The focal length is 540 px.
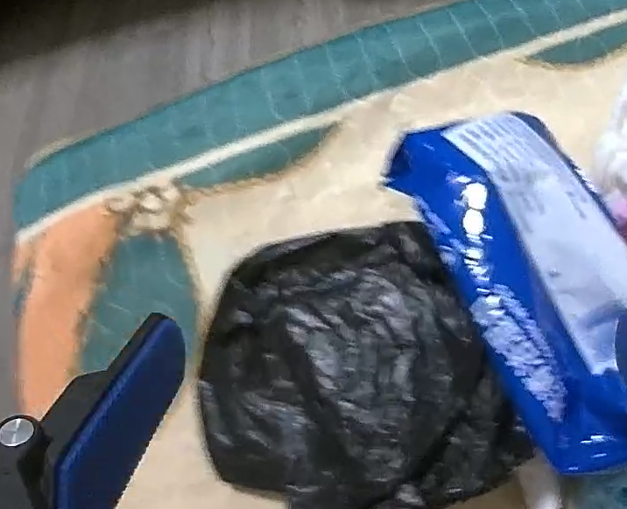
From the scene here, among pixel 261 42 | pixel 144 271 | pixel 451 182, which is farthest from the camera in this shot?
pixel 261 42

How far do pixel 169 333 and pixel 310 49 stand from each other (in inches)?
9.02

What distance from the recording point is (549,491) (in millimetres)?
181

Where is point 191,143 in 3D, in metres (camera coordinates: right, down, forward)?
(-0.068, -0.058, 0.286)

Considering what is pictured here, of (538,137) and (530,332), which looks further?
(538,137)

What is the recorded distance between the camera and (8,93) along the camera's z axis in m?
0.717

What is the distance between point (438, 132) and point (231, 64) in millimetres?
503

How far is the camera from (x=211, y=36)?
65.9 centimetres

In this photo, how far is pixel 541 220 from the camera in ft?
0.548

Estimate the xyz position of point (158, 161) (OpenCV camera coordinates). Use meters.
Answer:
(-0.086, -0.048, 0.286)

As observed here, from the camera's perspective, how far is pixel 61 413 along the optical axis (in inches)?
3.25

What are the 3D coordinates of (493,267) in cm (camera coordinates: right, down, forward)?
(5.4, 0.5, 15.9)

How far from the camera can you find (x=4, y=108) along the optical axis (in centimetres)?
70.6

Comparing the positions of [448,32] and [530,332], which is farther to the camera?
[448,32]

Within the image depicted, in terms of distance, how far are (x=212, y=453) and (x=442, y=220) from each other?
0.141 meters

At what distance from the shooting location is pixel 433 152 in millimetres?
184

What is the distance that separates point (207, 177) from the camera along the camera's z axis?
0.278 meters

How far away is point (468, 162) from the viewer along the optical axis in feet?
0.573

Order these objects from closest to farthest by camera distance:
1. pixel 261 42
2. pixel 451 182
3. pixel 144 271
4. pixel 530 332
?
pixel 530 332 < pixel 451 182 < pixel 144 271 < pixel 261 42

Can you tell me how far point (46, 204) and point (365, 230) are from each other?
20.1cm

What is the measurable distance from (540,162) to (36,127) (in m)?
0.699

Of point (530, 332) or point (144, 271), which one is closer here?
point (530, 332)

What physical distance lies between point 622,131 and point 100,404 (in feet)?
0.802
